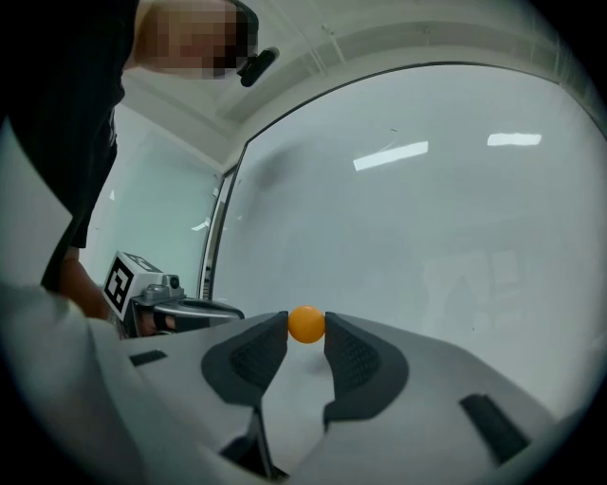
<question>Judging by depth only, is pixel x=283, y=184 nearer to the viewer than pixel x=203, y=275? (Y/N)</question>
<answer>Y.</answer>
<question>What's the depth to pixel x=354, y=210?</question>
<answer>16.6 cm.</answer>
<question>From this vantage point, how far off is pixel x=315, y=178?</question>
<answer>21.3 cm.</answer>
